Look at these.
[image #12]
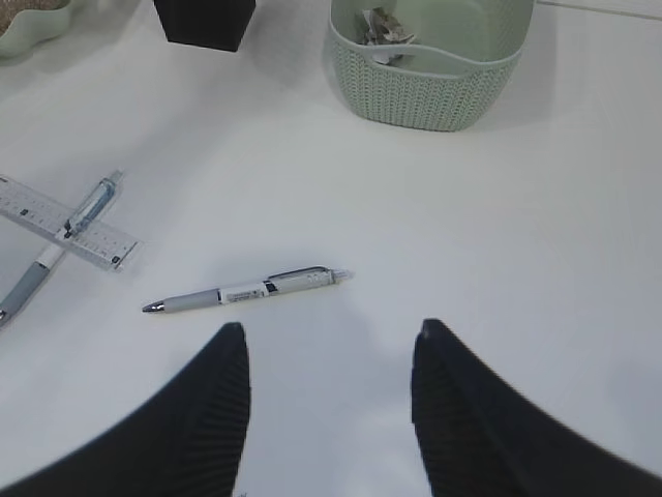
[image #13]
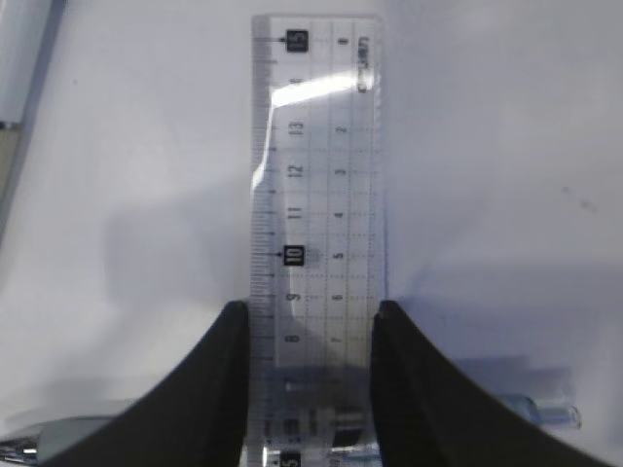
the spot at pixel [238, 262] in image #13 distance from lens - 5 inches
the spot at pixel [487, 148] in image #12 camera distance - 17 inches
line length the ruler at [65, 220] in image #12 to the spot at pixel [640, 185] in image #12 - 18 inches
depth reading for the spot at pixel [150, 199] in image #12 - 16 inches
